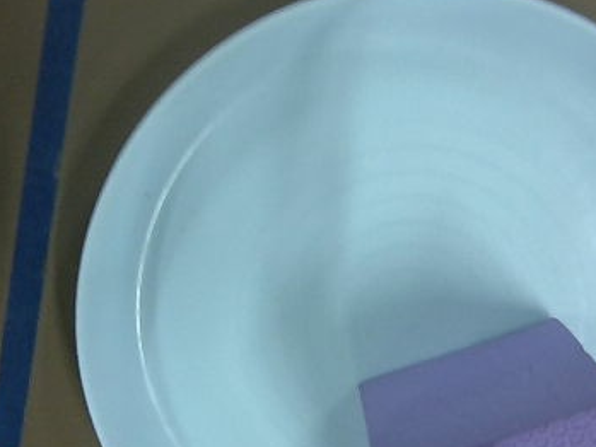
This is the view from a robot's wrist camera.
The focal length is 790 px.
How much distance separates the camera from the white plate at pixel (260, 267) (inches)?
9.1 in.
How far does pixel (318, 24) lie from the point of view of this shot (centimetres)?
21.4 cm.
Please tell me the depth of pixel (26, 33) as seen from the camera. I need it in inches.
9.0 in.
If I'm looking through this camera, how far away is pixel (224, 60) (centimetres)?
21.5 cm.
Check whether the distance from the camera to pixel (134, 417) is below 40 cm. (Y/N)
Y.
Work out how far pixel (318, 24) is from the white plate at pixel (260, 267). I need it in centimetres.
7.1 cm.
